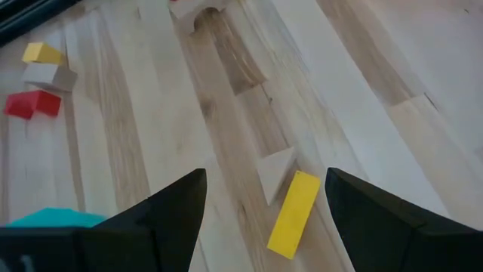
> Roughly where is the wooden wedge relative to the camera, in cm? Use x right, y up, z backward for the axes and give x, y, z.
(2.7, -3.2, -22.1)
